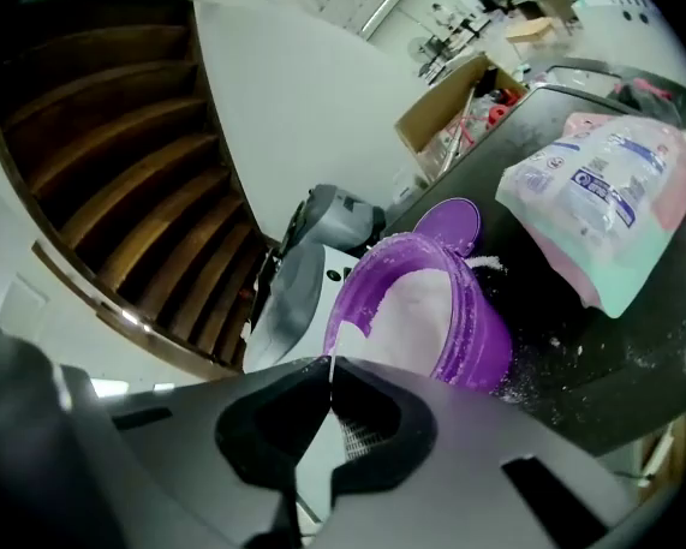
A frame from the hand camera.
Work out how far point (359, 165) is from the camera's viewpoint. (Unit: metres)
Roughly 1.211 metres.
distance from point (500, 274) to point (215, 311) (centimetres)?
Roughly 164.2 centimetres.
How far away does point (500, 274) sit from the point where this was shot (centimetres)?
Roughly 20.3 centimetres.
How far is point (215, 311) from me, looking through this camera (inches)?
Roughly 49.3 inches.
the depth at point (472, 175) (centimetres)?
Roughly 30.1 centimetres.
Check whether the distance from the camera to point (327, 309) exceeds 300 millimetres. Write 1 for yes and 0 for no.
1
